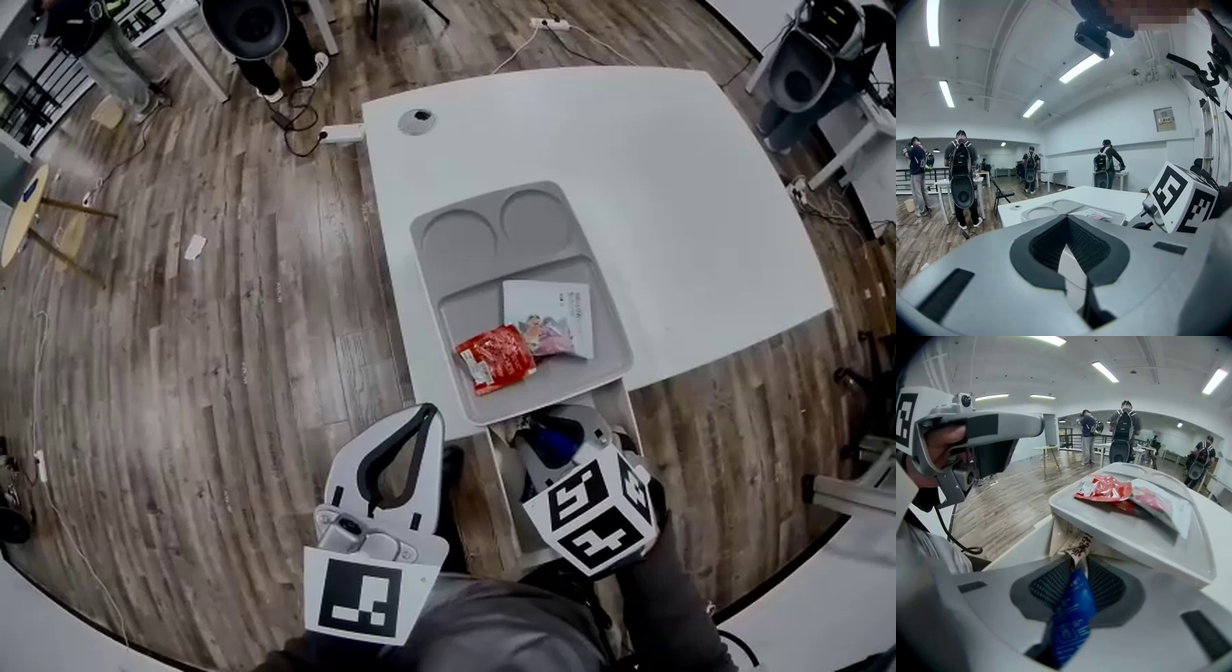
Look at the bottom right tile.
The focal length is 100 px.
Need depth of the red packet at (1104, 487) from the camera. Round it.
4 in from the camera.
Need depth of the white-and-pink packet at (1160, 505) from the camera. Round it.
3 in from the camera.
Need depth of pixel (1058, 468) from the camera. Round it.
109 in from the camera.
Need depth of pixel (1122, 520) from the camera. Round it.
3 in from the camera.
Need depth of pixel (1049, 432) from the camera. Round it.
184 in from the camera.
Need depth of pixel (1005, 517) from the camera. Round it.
54 in from the camera.
